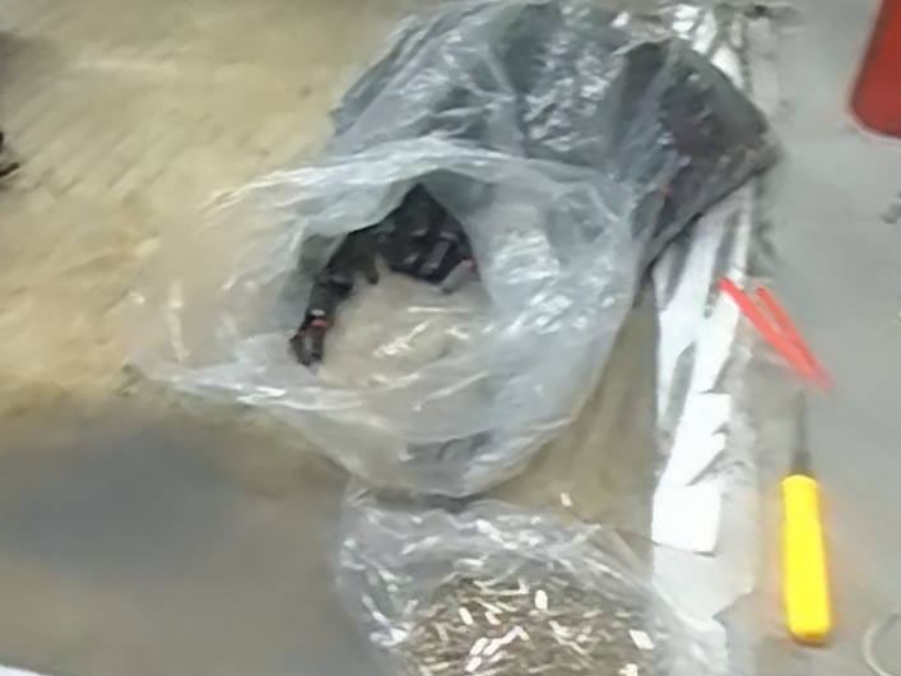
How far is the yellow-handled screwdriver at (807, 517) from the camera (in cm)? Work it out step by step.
Opposite edges: (796, 400), (817, 645)
Actual size across the line of sight: about 10.4 cm
Size in the image = sqrt((817 - 796)^2 + (645 - 400)^2) = 246 px
Focal length: about 1010 px
Distance = focal length * actual size / size in the image = 1010 * 10.4 / 246 = 42.7 cm
